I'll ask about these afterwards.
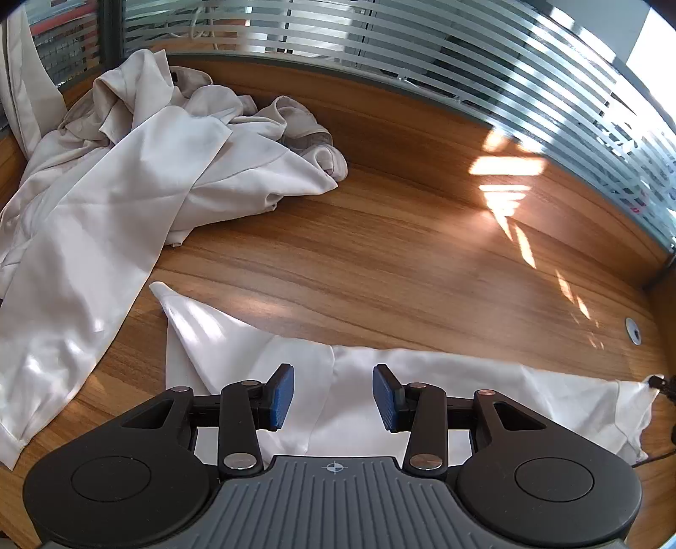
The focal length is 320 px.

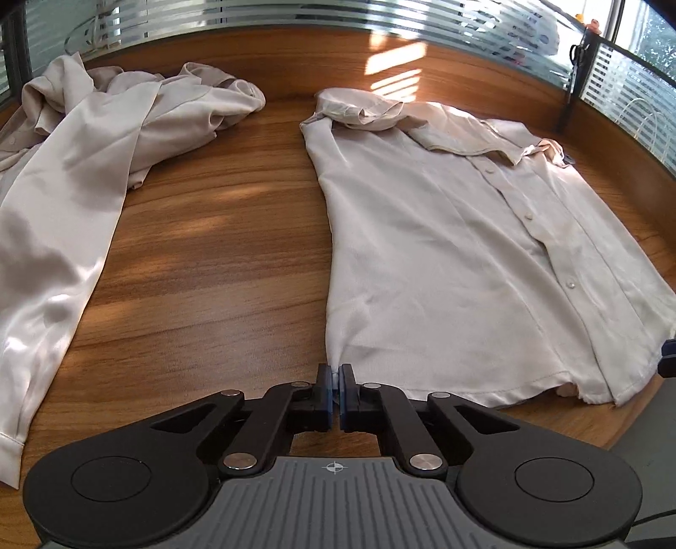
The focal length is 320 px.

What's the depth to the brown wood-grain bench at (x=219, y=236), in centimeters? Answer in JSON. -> {"answer_cm": 23.7}
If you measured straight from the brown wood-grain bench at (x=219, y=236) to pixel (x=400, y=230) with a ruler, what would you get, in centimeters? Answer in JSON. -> {"answer_cm": 14.6}
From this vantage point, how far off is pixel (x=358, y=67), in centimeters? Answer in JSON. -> {"answer_cm": 43.6}
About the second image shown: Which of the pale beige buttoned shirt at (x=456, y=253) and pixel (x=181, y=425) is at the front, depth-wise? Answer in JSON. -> {"answer": "pixel (x=181, y=425)"}
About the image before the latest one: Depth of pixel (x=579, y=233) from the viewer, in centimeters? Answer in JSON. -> {"answer_cm": 45.2}
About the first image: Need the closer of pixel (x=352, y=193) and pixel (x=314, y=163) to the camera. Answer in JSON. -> {"answer": "pixel (x=314, y=163)"}
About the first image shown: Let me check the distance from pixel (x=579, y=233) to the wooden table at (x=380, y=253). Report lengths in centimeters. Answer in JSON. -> {"answer_cm": 41.6}
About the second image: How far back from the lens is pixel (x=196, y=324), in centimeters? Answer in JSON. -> {"answer_cm": 18.7}
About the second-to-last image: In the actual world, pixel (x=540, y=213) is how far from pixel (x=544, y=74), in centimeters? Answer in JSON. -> {"answer_cm": 24.2}
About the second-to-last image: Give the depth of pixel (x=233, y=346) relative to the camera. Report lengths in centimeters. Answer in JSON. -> {"answer_cm": 23.9}
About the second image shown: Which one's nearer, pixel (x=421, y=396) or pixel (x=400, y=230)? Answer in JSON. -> {"answer": "pixel (x=421, y=396)"}
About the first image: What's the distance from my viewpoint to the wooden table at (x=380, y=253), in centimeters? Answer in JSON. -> {"answer_cm": 35.6}
